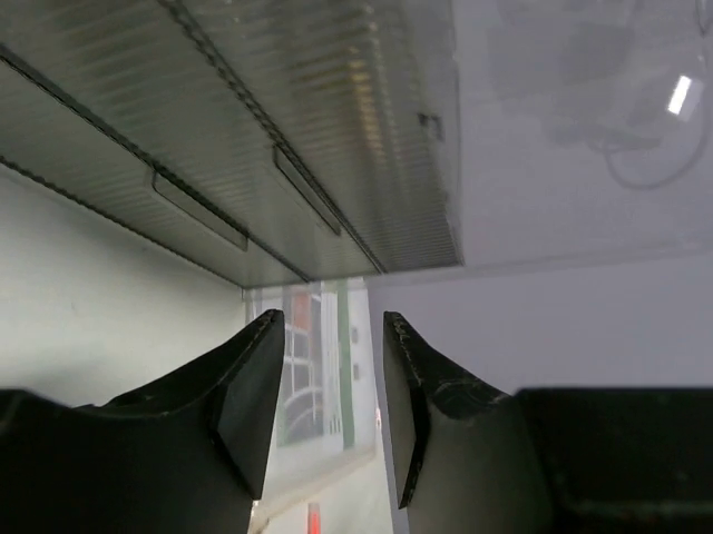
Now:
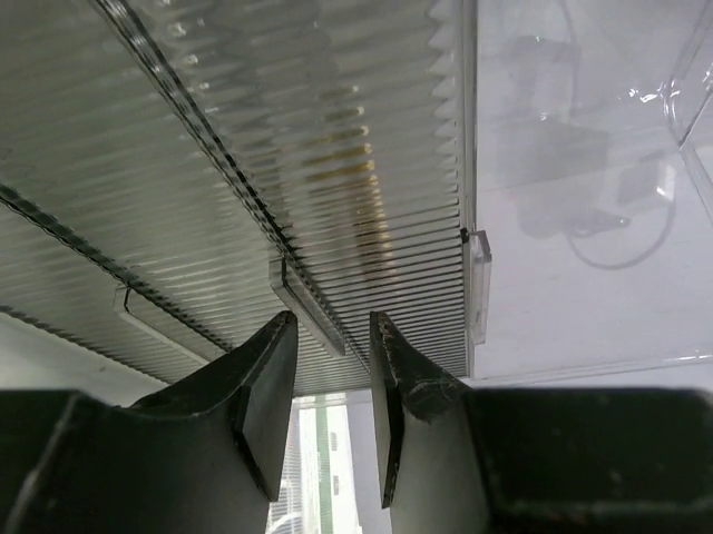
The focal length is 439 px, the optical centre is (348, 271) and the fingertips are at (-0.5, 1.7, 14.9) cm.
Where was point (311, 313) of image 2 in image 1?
[307, 196]
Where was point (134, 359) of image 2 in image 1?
[168, 240]
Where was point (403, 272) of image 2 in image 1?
[384, 162]
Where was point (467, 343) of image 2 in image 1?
[452, 231]
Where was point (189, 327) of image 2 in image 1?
[209, 210]
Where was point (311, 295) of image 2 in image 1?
[306, 180]
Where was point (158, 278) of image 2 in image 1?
[177, 164]
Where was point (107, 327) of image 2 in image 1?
[142, 209]
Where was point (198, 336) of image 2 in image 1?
[217, 218]
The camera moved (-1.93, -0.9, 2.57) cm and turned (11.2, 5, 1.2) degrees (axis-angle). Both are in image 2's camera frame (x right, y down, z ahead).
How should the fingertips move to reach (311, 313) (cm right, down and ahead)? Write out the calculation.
Same point in image 1: (307, 196)
Lens distortion: small
Without the rotation = (307, 196) rotated by (-11.2, -5, -1.2) degrees = (268, 283)
Shift in x = 268 - 311 = -43 px
Pixels from centre = 268 - 348 = -80 px
Depth = (focal length · move right - pixels from centre · move ahead) / shift = (439 · (-1.93) - (-80) · 2.57) / (-43) = (-847.27 - (-205.6)) / (-43) = -641.67 / (-43) = 14.9 cm
Right of the camera = (x - centre x) · depth / focal length = (311 - 348) · 14.9 / 439 = -1.3 cm
Down from the camera = (y - centre y) · depth / focal length = (313 - 271) · 14.9 / 439 = 1.4 cm
Offset = (right, down, depth) - fingertips = (-1.3, 1.4, 14.9) - (-0.5, 1.7, 14.9) = (-0.8, -0.3, 0.0) cm
Between the fingers? yes
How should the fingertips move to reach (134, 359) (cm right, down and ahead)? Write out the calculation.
Same point in image 1: (168, 240)
Lens distortion: small
Without the rotation = (168, 240) rotated by (-11.2, -5, -1.2) degrees = (120, 331)
Shift in y = 331 - 359 = -28 px
Pixels from centre = 331 - 271 = 60 px
Depth = (focal length · move down - pixels from centre · move ahead) / shift = (439 · (-0.9) - 60 · 2.57) / (-28) = (-395.1 - 154.2) / (-28) = -549.3 / (-28) = 19.6 cm
Right of the camera = (x - centre x) · depth / focal length = (134 - 348) · 19.6 / 439 = -9.6 cm
Down from the camera = (y - centre y) · depth / focal length = (359 - 271) · 19.6 / 439 = 3.9 cm
Offset = (right, down, depth) - fingertips = (-9.6, 3.9, 19.6) - (-0.5, 1.7, 14.9) = (-9.1, 2.2, 4.7) cm
Between the fingers? no
